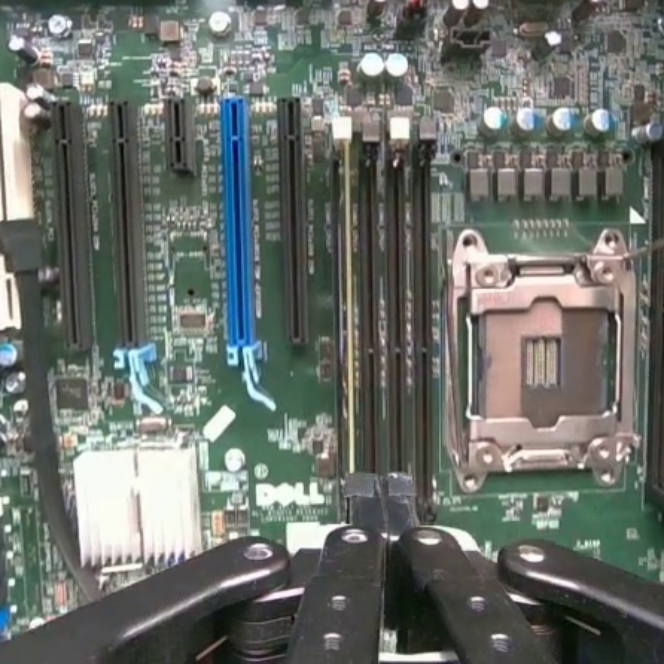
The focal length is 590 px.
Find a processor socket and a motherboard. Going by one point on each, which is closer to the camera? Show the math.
Processor socket: at (541, 343), depth: about 22.8 cm
Motherboard: at (343, 216), depth: about 20.0 cm
Depths: 20.0 < 22.8
Answer: motherboard
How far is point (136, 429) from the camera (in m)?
0.227
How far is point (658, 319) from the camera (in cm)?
22.6
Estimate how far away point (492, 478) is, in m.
0.234
